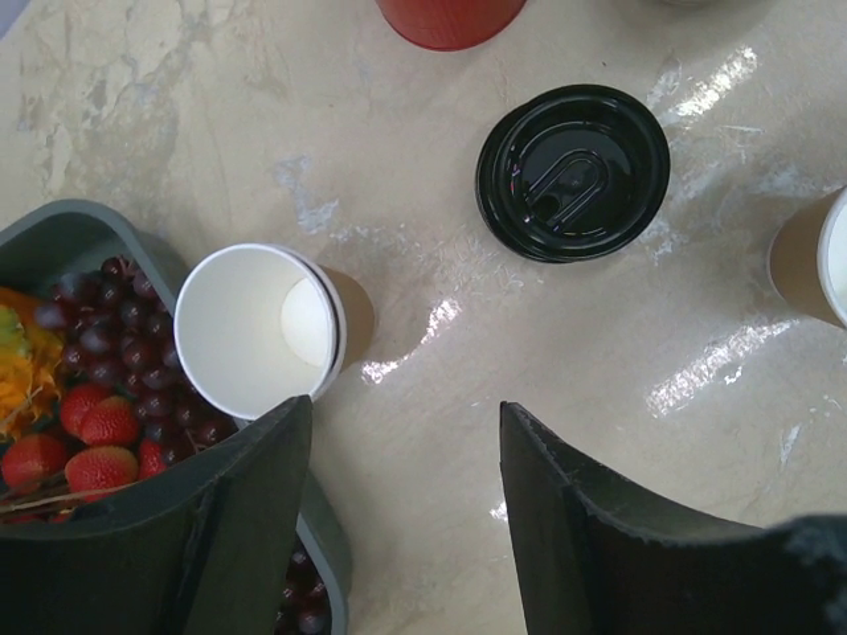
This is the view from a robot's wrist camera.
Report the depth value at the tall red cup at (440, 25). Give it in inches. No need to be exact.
Its depth is about 12 inches.
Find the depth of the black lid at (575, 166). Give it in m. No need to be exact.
Estimated at 0.28 meters.
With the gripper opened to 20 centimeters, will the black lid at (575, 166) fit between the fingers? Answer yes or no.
Yes.
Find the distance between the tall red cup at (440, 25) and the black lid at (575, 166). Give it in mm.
About 115 millimeters apart.
